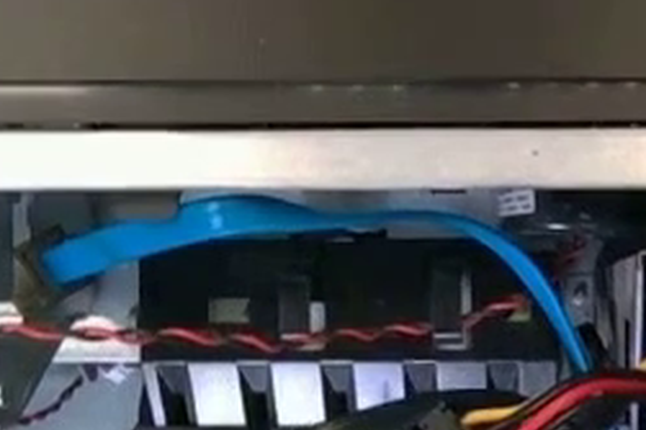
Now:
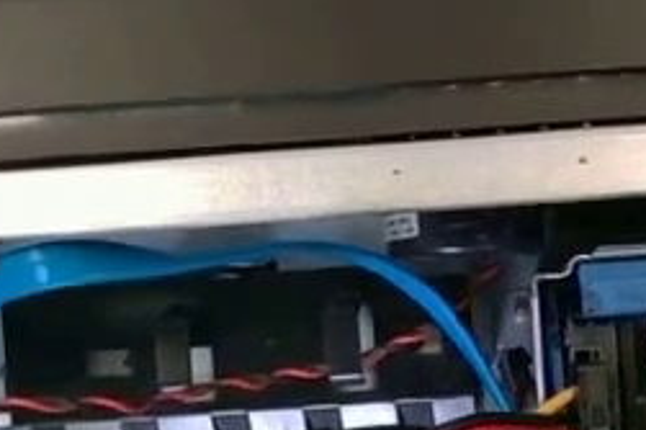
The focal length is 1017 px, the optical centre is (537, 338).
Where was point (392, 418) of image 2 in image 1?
[482, 377]
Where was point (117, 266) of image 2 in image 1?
[281, 220]
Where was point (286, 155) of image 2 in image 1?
[443, 133]
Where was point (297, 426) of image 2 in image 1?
[396, 379]
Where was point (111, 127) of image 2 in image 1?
[295, 99]
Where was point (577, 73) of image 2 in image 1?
out of view
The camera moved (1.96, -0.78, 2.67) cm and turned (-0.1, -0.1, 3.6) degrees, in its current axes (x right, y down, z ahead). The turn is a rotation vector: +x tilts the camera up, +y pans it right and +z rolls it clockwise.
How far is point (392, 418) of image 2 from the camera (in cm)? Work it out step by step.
Same point in image 1: (482, 377)
Lens distortion: small
With the camera's turn undone = (482, 377) rotated by (0.1, 0.1, -3.6) degrees = (486, 379)
Shift in x = 486 - 392 = 94 px
Pixels from centre = 486 - 537 = -51 px
Depth = (focal length × move right - pixels from centre × move ahead) / shift = (1017 × 1.96 - (-51) × 2.67) / 94 = (1993.32 - (-136.17)) / 94 = 2129.49 / 94 = 22.7 cm
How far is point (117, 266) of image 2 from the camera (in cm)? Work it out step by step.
Same point in image 1: (281, 220)
Lens distortion: small
With the camera's turn undone = (281, 220) rotated by (0.1, 0.1, -3.6) degrees = (276, 235)
Shift in x = 276 - 117 = 159 px
Pixels from centre = 276 - 537 = -261 px
Depth = (focal length × move right - pixels from centre × move ahead) / shift = (1017 × 1.96 - (-261) × 2.67) / 159 = (1993.32 - (-696.87)) / 159 = 2690.19 / 159 = 16.9 cm
